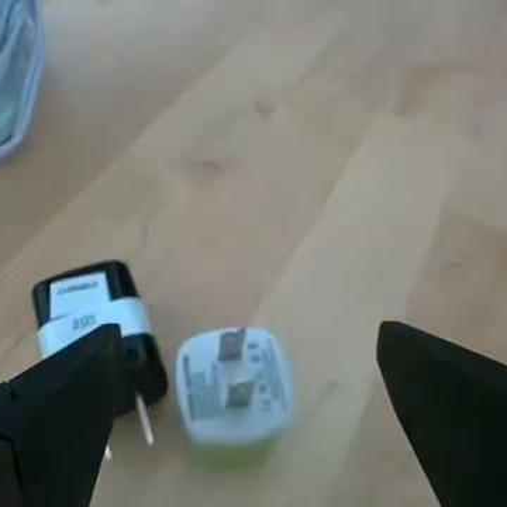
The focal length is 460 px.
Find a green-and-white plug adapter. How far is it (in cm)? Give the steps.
Position in the image: (233, 371)
Edges: (180, 409), (292, 381)
Size in pixels = sqrt((292 - 180)^2 + (409 - 381)^2) = 115 px
Real size ≈ 3.0 cm
Depth = focal length * real size / size in pixels = 460 * 3.0 / 115 = 12.0 cm
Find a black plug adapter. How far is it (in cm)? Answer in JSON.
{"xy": [88, 297], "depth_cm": 13.5}
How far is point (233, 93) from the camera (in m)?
0.242
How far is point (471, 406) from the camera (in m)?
0.075
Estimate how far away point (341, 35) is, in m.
0.274
